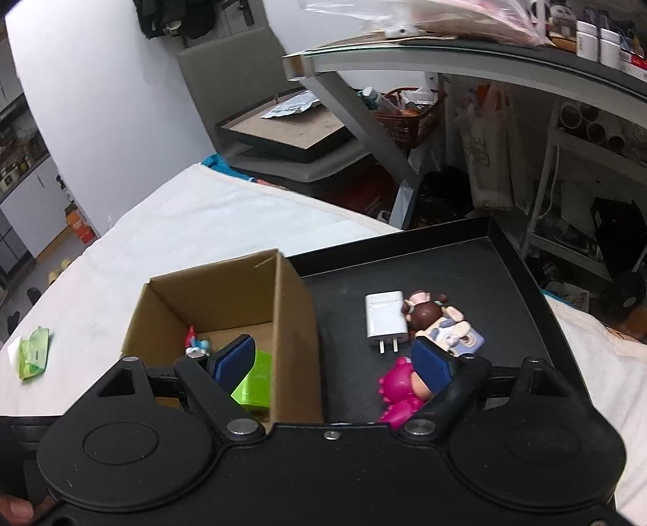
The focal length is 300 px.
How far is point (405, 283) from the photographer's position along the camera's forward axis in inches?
12.05

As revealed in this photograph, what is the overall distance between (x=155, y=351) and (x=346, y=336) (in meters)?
0.19

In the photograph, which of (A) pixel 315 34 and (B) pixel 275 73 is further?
(B) pixel 275 73

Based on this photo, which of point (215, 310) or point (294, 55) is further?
point (294, 55)

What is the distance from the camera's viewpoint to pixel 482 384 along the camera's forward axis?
2.94 inches

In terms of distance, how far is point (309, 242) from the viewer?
383 mm

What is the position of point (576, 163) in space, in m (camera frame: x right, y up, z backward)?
(0.575, 0.243, -0.502)

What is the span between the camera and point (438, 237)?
1.050 feet

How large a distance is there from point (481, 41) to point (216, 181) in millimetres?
547

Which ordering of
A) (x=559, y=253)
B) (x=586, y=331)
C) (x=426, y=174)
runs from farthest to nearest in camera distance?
(x=426, y=174) > (x=559, y=253) > (x=586, y=331)

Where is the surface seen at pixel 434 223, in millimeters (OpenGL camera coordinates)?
(248, 107, -701)

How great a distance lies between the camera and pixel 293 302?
0.23 m

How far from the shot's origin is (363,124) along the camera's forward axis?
18.15 inches

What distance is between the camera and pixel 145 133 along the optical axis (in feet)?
4.05

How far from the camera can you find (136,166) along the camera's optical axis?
1.27m

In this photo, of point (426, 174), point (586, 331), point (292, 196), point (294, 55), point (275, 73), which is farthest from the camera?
point (275, 73)

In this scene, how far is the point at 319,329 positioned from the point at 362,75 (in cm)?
77.4

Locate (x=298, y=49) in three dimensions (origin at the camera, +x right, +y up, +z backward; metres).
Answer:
(-0.114, 0.726, -0.815)

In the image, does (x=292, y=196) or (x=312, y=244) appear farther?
(x=292, y=196)

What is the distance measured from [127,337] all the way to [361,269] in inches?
9.89

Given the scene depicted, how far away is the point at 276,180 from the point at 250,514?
2.048ft

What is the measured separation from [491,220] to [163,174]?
161.6cm

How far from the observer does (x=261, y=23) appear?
2.647 feet
